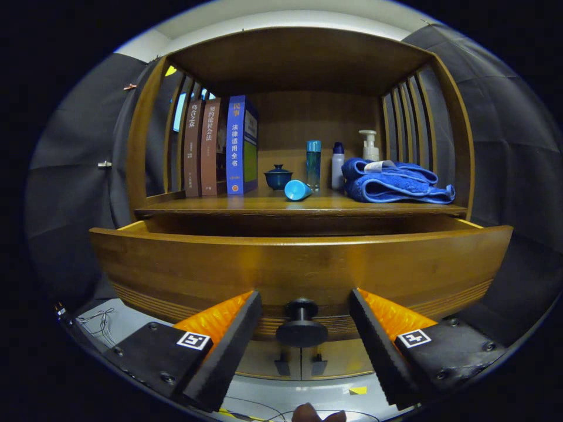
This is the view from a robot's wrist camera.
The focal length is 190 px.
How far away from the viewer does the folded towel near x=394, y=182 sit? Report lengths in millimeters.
244 mm

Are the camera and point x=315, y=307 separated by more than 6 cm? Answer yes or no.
yes

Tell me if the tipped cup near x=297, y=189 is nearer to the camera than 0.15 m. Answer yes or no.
no

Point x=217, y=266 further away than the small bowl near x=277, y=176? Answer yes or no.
no

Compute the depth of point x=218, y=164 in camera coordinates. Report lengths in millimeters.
406 mm

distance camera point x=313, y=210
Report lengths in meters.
0.219 m

